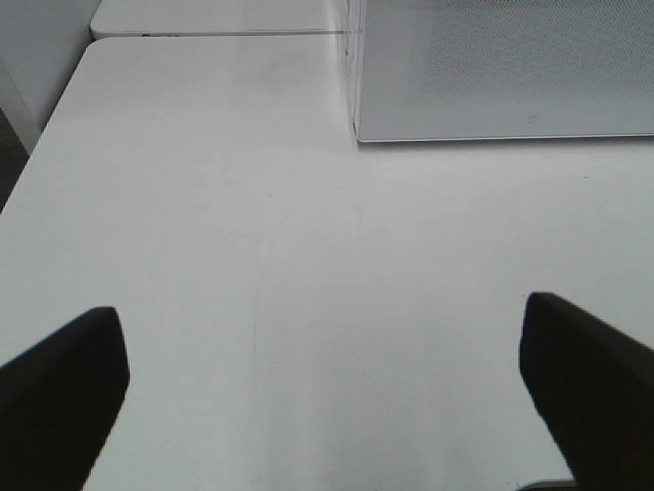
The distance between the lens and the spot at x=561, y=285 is 42.8 cm.
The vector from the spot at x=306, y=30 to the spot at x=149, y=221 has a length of 37.7 cm.
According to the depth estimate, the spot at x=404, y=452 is 34.2 cm from the camera.
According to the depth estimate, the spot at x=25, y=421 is 8.4 cm from the camera.
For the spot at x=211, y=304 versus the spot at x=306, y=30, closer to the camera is the spot at x=211, y=304.
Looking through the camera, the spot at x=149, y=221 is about 47.9 cm away.
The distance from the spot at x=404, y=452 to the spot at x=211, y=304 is 18.8 cm.
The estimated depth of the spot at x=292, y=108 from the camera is 59.1 cm.
